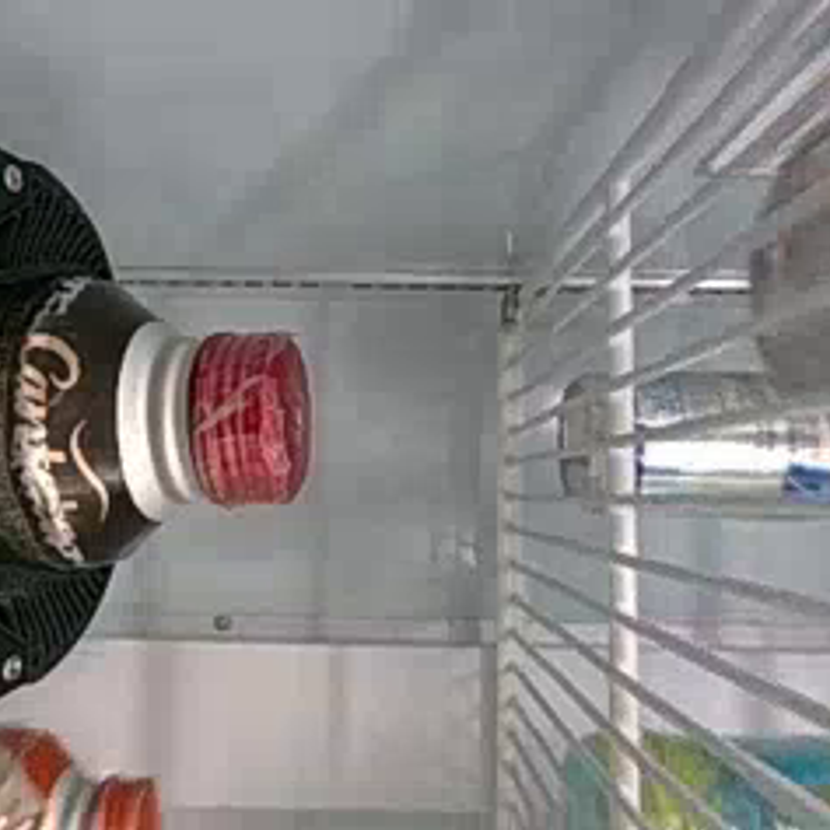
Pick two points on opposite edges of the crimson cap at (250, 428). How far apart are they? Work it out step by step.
True span ≈ 3.4 cm
Edge pixels: (250, 334), (250, 502)
Span in the image = 502 − 334 = 168 px
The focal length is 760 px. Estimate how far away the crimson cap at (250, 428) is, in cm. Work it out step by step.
Depth = focal length × true span / span in the image = 760 × 3.4 / 168 = 15.4 cm
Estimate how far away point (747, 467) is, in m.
0.25
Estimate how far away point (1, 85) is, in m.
0.22
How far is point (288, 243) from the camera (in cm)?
34.6
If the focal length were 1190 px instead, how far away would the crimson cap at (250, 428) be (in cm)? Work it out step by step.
Depth = focal length × true span / span in the image = 1190 × 3.4 / 168 = 24.1 cm
